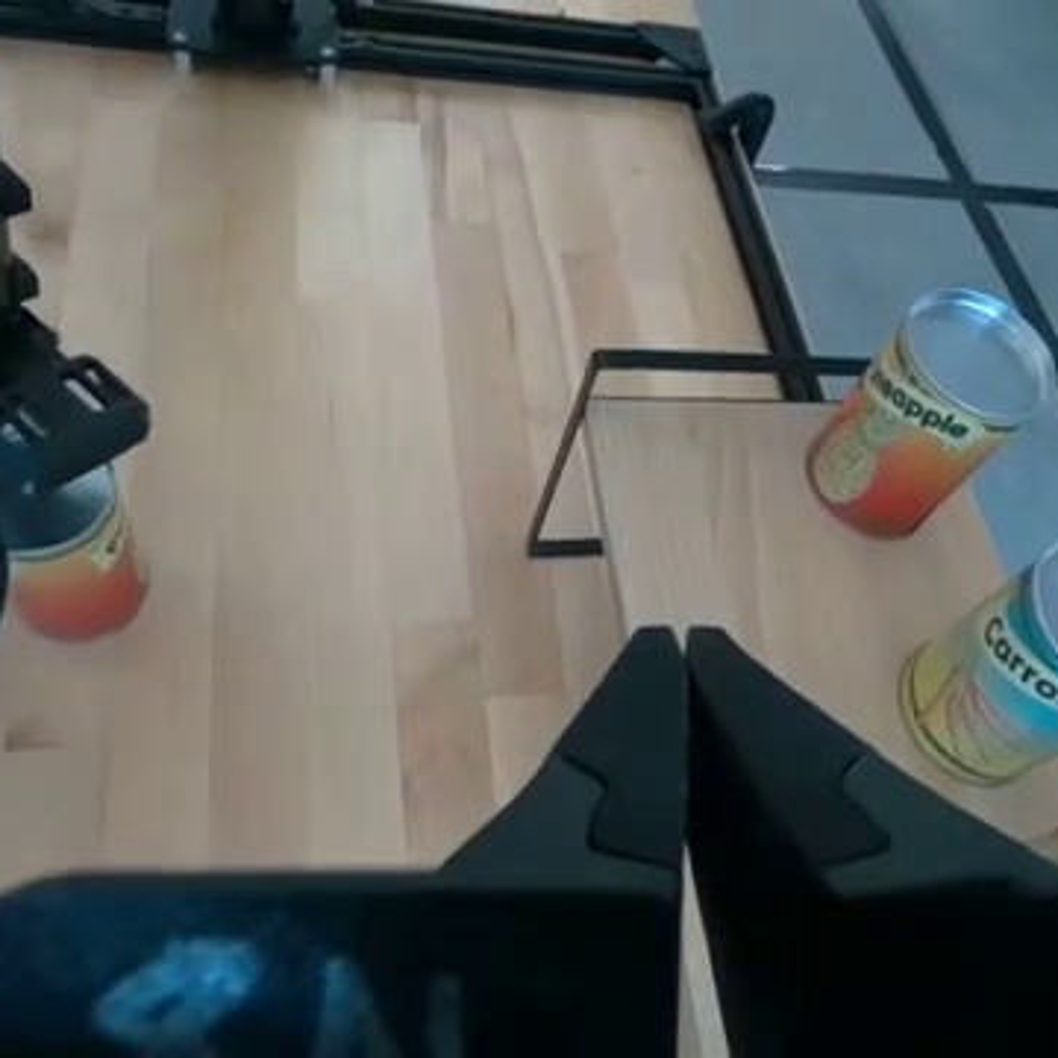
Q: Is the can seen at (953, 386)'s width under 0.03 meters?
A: no
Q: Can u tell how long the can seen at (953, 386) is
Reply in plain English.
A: 0.116 meters.
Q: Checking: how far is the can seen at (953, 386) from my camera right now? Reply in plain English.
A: 0.380 meters, roughly.
